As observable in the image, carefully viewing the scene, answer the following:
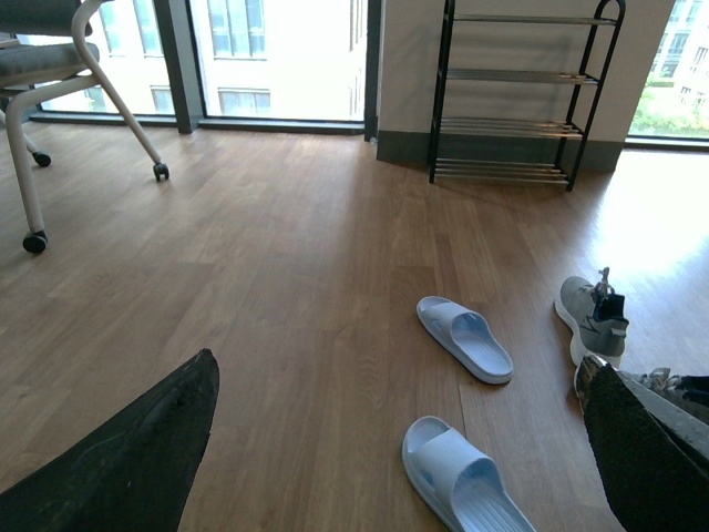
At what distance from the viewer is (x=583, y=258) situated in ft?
3.654

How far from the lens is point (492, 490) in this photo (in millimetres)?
574

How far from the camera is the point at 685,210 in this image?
1388 mm

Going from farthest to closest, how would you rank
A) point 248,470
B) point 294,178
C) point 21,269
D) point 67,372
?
1. point 294,178
2. point 21,269
3. point 67,372
4. point 248,470

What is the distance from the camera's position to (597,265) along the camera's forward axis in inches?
42.82

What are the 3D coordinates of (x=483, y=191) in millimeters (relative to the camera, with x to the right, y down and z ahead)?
(436, -273, 1489)

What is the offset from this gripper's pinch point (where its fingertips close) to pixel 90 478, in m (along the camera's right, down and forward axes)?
(-0.046, 0.008, -0.039)

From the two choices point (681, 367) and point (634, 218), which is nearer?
point (681, 367)

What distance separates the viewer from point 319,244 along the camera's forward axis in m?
1.165

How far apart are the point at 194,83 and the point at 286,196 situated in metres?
1.020

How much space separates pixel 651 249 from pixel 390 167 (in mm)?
904

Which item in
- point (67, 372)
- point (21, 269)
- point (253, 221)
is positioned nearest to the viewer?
point (67, 372)

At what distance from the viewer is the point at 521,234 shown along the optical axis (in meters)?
1.223

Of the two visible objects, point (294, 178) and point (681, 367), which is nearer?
point (681, 367)

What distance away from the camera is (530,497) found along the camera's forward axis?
585 millimetres

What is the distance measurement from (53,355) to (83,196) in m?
0.820

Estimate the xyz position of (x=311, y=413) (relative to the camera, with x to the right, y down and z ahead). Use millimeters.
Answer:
(-66, 222, 692)

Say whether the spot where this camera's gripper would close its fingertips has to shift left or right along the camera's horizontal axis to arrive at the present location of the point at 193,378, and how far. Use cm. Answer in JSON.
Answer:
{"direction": "left", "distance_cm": 4.1}

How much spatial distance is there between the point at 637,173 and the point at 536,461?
1.462 metres

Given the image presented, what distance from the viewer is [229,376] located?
756 mm

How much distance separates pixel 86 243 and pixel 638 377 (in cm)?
129.6

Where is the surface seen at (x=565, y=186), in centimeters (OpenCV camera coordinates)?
(74.6, -30.1, 155.2)

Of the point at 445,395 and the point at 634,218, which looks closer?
the point at 445,395

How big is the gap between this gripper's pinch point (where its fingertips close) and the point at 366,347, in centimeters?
73.6

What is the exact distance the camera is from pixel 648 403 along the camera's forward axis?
0.079m

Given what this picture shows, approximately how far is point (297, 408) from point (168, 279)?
49.8 cm

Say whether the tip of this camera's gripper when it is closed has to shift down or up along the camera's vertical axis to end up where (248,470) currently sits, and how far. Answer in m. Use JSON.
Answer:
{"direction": "down", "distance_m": 0.253}
